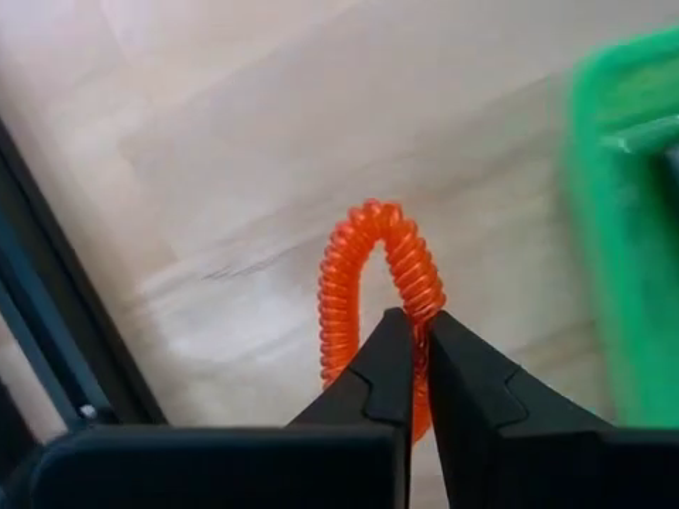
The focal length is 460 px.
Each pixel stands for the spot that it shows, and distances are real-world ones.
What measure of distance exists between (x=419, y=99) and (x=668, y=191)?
80 millimetres

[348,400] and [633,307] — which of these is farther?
[633,307]

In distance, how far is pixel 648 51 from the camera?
0.417ft

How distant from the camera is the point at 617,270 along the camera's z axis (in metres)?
0.138

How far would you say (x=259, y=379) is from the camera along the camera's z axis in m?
0.170

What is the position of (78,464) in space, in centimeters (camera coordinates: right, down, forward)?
(-2.0, 1.6, 3.6)

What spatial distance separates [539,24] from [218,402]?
0.169 m

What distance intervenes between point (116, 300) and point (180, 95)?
78mm

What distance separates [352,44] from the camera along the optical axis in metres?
0.147

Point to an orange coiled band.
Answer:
(374, 290)

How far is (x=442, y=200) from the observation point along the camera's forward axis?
0.149 meters

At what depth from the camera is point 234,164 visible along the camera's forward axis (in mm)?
160

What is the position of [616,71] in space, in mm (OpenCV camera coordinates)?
(82, -55, 130)

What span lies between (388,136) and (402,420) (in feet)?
0.355

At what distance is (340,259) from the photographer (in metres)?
0.117

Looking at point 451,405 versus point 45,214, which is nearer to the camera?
point 451,405

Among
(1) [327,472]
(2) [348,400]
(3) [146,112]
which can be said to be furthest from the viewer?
(3) [146,112]

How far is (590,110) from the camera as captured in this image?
5.27 inches
